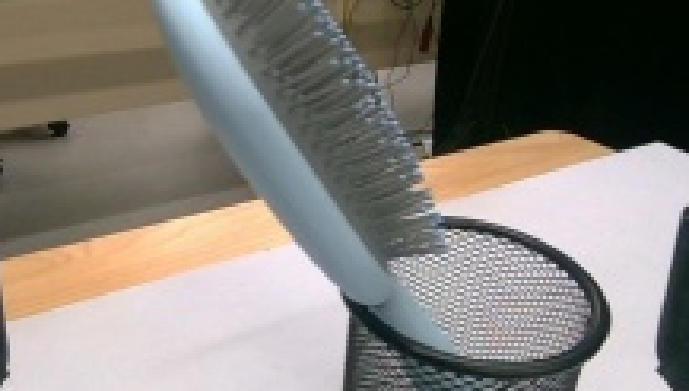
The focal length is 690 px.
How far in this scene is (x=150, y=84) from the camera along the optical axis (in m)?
1.457

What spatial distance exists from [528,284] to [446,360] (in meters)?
0.073

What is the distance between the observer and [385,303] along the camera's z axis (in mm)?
218

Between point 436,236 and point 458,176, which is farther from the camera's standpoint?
point 458,176

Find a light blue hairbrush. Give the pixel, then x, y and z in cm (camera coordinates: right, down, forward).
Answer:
[284,138], at (-1.6, -1.4, 17.4)

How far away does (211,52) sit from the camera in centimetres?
16.4

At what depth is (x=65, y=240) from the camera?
154.8 centimetres

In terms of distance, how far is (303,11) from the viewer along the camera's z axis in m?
0.175

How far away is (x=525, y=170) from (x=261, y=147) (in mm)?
466

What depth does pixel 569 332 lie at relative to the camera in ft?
0.804

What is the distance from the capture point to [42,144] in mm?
2001

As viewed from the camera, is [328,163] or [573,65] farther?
[573,65]

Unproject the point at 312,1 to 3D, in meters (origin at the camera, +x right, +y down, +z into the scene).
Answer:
(-0.009, -0.050, 0.177)

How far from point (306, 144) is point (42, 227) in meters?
1.591

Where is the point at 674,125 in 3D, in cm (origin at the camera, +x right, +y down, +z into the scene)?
(65.0, -13.9, 146.0)

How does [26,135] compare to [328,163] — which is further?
[26,135]

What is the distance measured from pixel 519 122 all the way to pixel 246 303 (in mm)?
1309

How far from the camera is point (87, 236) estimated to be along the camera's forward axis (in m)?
1.575
